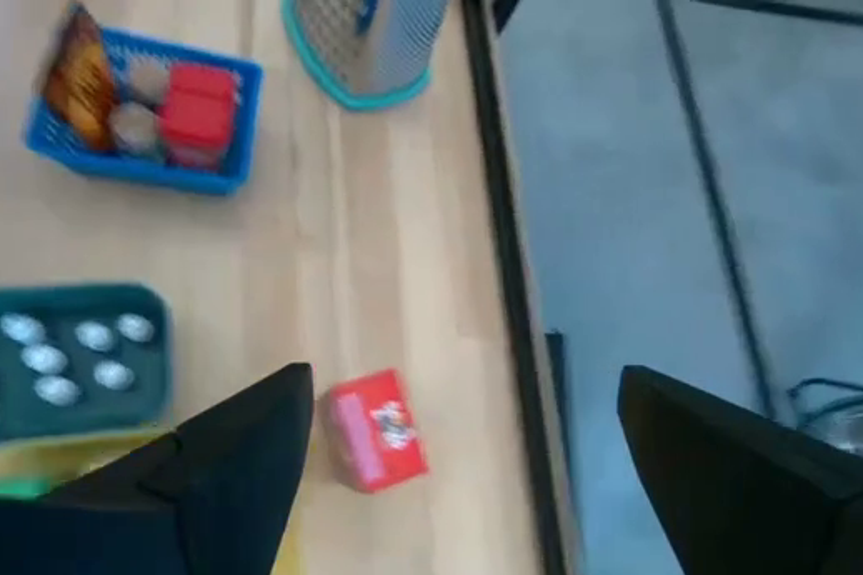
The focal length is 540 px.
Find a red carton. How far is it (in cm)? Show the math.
Location: (377, 440)
Endpoints: (357, 380), (390, 485)
Apparent size = sqrt((390 - 357)^2 + (485 - 380)^2) = 110 px
True size ≈ 6.8 cm
Depth = focal length * true size / apparent size = 540 * 6.8 / 110 = 33.4 cm
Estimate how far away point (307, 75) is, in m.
0.525
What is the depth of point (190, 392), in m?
0.428
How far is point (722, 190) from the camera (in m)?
1.839
